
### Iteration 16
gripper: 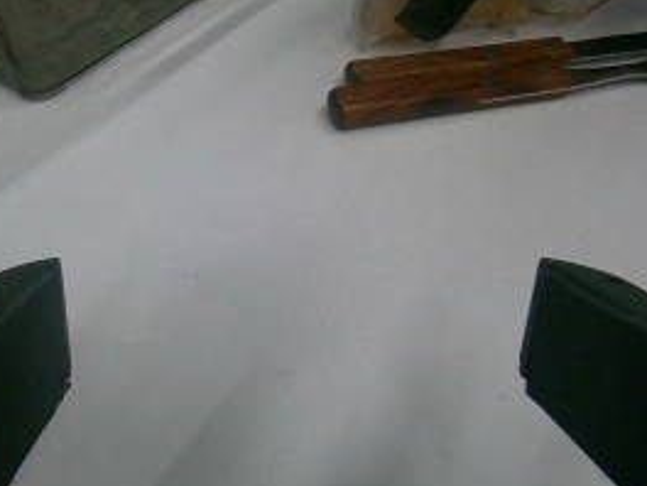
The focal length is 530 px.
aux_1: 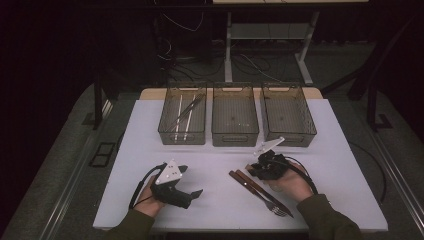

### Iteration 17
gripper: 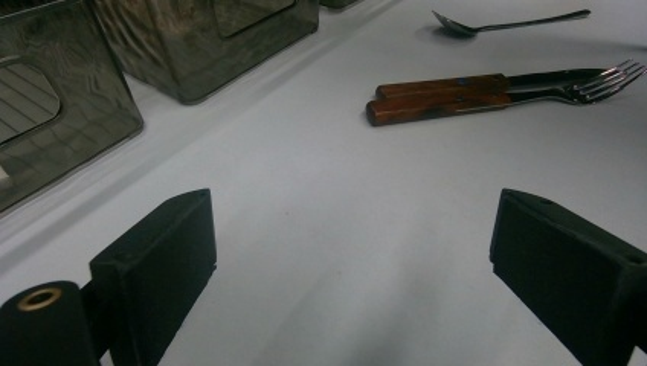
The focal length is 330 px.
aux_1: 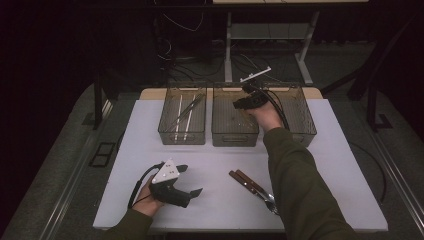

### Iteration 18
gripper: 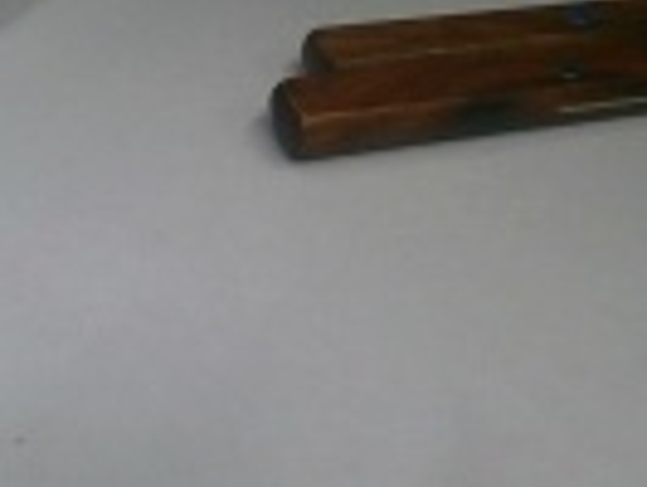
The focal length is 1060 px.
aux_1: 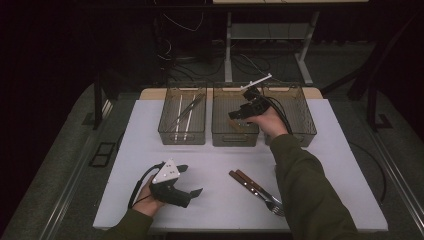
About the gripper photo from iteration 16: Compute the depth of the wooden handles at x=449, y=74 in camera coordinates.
Maybe 21.6 cm.
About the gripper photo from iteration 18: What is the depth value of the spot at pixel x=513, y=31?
That's 23.5 cm.
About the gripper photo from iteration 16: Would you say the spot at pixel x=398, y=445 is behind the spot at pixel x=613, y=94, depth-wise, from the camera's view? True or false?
false
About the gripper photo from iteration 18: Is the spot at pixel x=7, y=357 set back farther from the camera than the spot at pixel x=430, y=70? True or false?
false
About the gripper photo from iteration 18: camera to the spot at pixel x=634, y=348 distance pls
Roughly 18.9 cm.
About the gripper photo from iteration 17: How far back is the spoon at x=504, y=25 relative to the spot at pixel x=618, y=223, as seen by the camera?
14.4 cm more distance.
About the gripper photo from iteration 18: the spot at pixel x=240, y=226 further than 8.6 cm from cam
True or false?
true
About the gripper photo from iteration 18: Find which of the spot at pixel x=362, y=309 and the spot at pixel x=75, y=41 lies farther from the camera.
Looks like the spot at pixel x=75, y=41.
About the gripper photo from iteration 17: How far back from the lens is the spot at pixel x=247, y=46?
Depth: 23.2 cm.
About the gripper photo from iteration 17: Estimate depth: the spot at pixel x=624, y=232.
About 16.2 cm.
